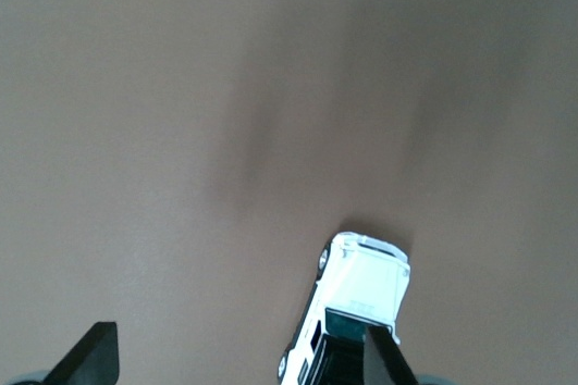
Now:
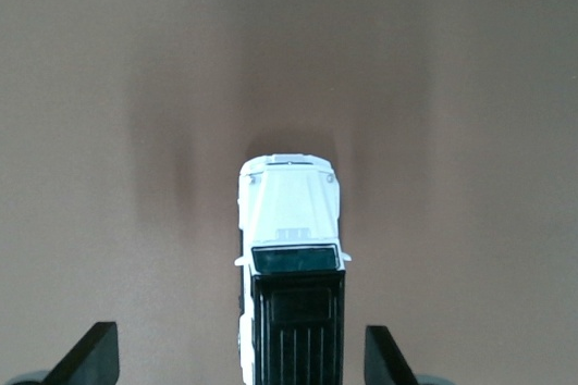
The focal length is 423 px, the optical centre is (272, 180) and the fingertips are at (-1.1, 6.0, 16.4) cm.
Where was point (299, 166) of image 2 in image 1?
[384, 256]
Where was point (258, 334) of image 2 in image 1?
[310, 378]
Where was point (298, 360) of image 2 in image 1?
out of view
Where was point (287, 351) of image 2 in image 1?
out of view
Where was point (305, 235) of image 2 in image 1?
[370, 311]
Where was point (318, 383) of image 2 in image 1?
out of view
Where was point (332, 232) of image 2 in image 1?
[392, 316]
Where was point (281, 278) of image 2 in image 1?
[343, 343]
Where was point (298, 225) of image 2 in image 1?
[367, 302]
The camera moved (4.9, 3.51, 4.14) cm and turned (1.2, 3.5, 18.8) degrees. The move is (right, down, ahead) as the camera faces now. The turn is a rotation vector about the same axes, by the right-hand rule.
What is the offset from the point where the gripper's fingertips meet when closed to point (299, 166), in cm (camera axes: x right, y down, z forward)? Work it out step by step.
In image 1: (384, 256)
Lens distortion: small
With the camera's turn undone = (384, 256) rotated by (-1.2, -3.5, -18.8) degrees = (377, 228)
Parallax in x = 377 - 299 = 78 px
Pixels from centre = 377 - 272 = 105 px
Depth = (focal length * move right - pixels from centre * move ahead) / parallax = (423 * 4.9 - 105 * 4.14) / 78 = (2072.7 - 434.7) / 78 = 1638 / 78 = 21.0 cm
Right of the camera = (x - centre x) * depth / focal length = (299 - 272) * 21.0 / 423 = 1.3 cm
Down from the camera = (y - centre y) * depth / focal length = (166 - 180) * 21.0 / 423 = -0.7 cm
Offset = (right, down, depth) - fingertips = (1.3, -0.7, 21.0) - (-1.1, 6.0, 16.4) = (2.4, -6.7, 4.6) cm
If I closed now, would that point be between the fingertips? no
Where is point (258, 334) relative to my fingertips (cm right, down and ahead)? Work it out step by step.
In image 1: (310, 378)
Lens distortion: small
With the camera's turn undone = (310, 378) rotated by (-1.2, -3.5, -18.8) degrees = (348, 368)
Parallax in x = 348 - 258 = 90 px
Pixels from centre = 348 - 272 = 76 px
Depth = (focal length * move right - pixels from centre * move ahead) / parallax = (423 * 4.9 - 76 * 4.14) / 90 = (2072.7 - 314.64) / 90 = 1758.06 / 90 = 19.5 cm
Right of the camera = (x - centre x) * depth / focal length = (258 - 272) * 19.5 / 423 = -0.6 cm
Down from the camera = (y - centre y) * depth / focal length = (334 - 180) * 19.5 / 423 = 7.1 cm
Offset = (right, down, depth) - fingertips = (-0.6, 7.1, 19.5) - (-1.1, 6.0, 16.4) = (0.5, 1.1, 3.1) cm
If I closed now, would that point be between the fingertips? no
